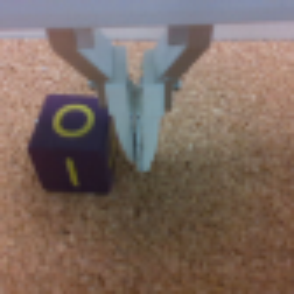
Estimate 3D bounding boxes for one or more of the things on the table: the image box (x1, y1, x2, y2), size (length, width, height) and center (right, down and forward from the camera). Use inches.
dark purple cube: [28, 94, 112, 192]; [1.4, 1.4, 1.4]; [-1.3, 0.0, 7.4] in

